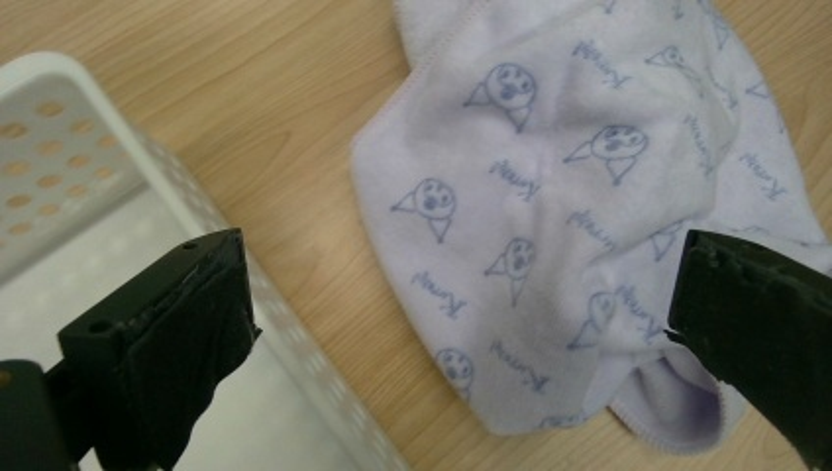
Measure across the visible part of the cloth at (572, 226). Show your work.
Physical size ≈ 22.0 cm
Edge pixels: (367, 226), (819, 226)
Size in pixels = 819 − 367 = 452 px
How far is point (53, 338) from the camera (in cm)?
21.1
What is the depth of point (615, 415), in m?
0.216
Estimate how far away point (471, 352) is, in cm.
18.8
